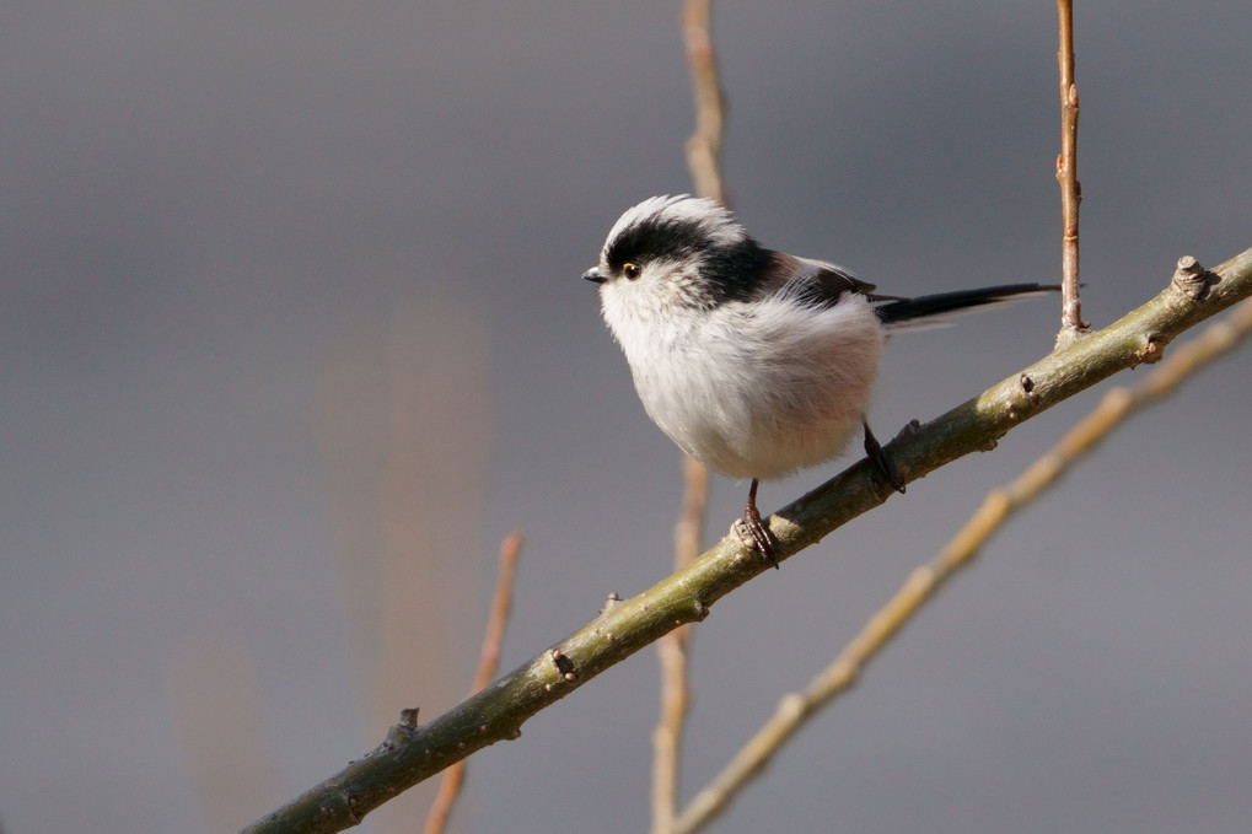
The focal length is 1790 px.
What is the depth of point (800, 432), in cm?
36.7
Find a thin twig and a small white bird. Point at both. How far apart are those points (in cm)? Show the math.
Thin twig: pixel (482, 672), depth: about 31.4 cm
Small white bird: pixel (751, 340), depth: about 36.7 cm
Difference in the image plane: about 7.9 cm
Depth difference = 36.7 - 31.4 = 5.3 cm
Straight-line distance = sqrt(difference in the image plane^2 + depth difference^2) = sqrt(7.9^2 + 5.3^2) = 9.5 cm
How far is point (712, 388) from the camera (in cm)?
36.3
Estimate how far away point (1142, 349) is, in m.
0.298
